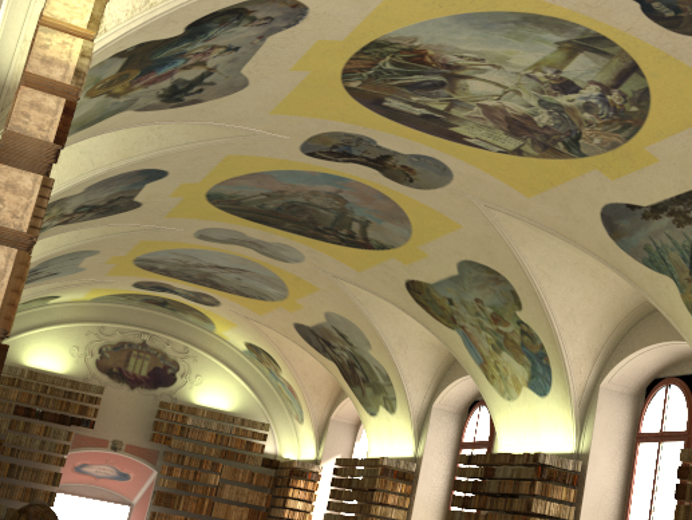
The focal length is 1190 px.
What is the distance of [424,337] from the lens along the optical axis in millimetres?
27833

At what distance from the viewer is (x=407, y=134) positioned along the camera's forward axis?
1744 cm

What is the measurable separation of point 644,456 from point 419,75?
9.55 metres

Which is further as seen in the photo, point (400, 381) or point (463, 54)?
point (400, 381)

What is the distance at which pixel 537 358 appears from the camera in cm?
2223

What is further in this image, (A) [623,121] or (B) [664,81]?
(A) [623,121]

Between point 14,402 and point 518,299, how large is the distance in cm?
1914

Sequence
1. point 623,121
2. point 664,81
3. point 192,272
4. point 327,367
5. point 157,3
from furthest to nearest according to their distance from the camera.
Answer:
point 327,367 > point 192,272 > point 623,121 > point 664,81 > point 157,3

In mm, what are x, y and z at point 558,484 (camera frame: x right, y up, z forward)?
(3943, -4160, 21855)

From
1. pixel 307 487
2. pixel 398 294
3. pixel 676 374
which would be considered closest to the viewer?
pixel 676 374

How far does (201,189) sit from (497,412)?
25.4 feet

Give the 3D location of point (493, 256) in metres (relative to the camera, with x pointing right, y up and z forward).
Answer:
(2.60, 0.06, 20.81)

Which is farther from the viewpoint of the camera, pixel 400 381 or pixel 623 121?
pixel 400 381

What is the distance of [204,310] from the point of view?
35111mm

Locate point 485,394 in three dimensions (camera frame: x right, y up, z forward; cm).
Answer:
(293, -283, 2486)

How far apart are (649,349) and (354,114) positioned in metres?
7.26

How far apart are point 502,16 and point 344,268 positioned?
13065 mm

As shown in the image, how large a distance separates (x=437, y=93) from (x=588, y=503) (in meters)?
9.10

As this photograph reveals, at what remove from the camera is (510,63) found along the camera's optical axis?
14.2m

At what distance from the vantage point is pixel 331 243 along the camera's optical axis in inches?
958

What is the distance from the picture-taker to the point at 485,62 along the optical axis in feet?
47.1

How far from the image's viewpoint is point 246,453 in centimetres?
3738

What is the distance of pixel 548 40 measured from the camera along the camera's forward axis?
13.4 meters
